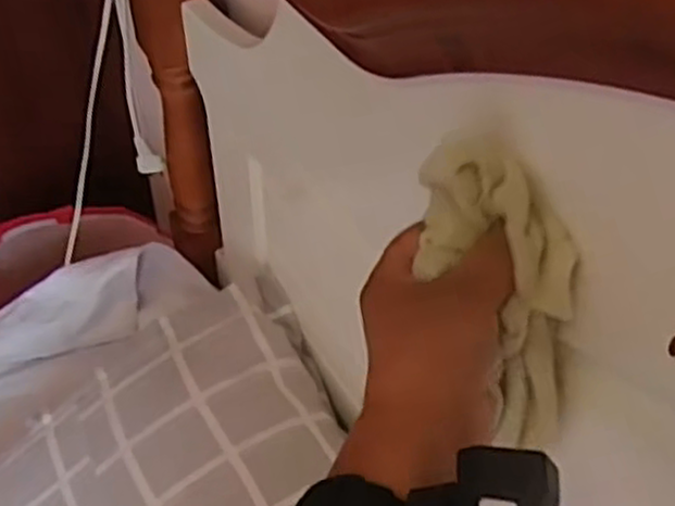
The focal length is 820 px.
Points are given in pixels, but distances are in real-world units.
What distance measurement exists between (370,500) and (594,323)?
139 millimetres

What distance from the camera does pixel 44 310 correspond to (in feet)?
3.100

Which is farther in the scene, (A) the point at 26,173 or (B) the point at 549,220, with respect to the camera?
(A) the point at 26,173

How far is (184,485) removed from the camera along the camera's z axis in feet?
2.182

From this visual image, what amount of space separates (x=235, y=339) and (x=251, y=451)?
0.369ft

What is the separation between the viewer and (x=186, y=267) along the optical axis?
95.3 centimetres

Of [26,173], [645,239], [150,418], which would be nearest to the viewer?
[645,239]

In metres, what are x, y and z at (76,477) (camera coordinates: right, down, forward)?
(-0.221, 0.190, 0.701)

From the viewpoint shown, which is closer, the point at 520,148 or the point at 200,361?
the point at 520,148

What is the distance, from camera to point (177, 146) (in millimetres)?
866

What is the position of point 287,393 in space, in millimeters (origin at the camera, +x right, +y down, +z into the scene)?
(-44, 123, 724)

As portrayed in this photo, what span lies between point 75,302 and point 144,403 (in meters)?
0.253

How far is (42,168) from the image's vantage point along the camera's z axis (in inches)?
53.70

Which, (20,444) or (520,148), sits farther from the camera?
(20,444)

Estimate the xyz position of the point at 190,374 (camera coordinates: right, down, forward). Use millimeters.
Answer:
(-129, 107, 727)

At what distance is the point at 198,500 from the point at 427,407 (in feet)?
1.235

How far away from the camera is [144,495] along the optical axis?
66.7 cm

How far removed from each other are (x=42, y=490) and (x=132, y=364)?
129mm

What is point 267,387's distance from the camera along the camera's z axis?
724 millimetres

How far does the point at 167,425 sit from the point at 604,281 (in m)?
0.452

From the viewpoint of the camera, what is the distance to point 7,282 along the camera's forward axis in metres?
1.221

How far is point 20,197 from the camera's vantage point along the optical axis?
1.369 meters

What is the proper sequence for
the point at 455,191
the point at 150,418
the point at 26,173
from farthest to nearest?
the point at 26,173, the point at 150,418, the point at 455,191
